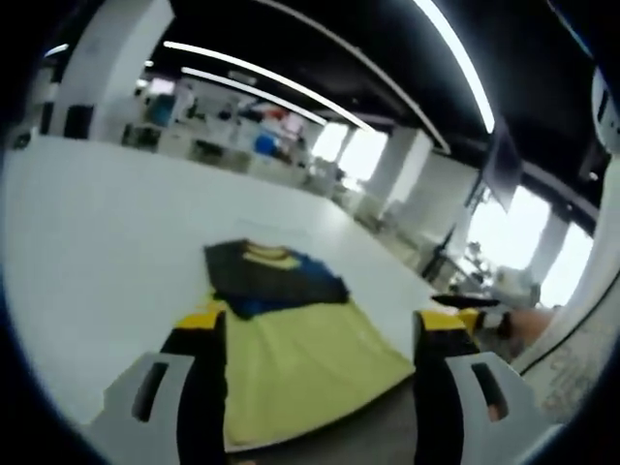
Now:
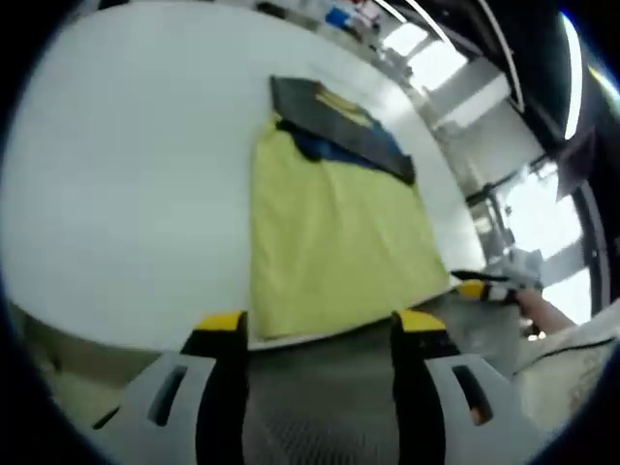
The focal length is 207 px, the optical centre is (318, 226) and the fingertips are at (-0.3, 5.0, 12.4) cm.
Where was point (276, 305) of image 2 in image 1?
[238, 423]
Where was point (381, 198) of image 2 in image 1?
[315, 329]
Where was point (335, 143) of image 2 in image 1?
[263, 299]
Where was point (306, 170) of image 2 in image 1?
[242, 329]
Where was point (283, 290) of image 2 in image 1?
[237, 417]
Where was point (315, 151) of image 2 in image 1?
[247, 311]
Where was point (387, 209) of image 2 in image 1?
[321, 336]
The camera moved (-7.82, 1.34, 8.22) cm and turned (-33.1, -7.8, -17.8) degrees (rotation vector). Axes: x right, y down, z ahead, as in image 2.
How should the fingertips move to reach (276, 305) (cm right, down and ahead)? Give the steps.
Same point in image 1: (238, 423)
Lens distortion: too large to triangulate
Depth by eye ≈ 16.2 cm
Right of the camera ≈ -3.5 cm
Down from the camera ≈ 6.6 cm
From the fingertips = (right, down, depth) − fingertips = (-3.5, 6.6, 16.2) − (-0.3, 5.0, 12.4) = (-3.2, 1.6, 3.8) cm
Between the fingers? no
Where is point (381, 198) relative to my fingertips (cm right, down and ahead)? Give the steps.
Same point in image 1: (315, 329)
Lens distortion: too large to triangulate
Depth by eye ≈ 31.2 cm
Right of the camera ≈ 9.9 cm
Down from the camera ≈ -4.5 cm
From the fingertips = (right, down, depth) − fingertips = (9.9, -4.5, 31.2) − (-0.3, 5.0, 12.4) = (10.2, -9.5, 18.8) cm
Between the fingers? no
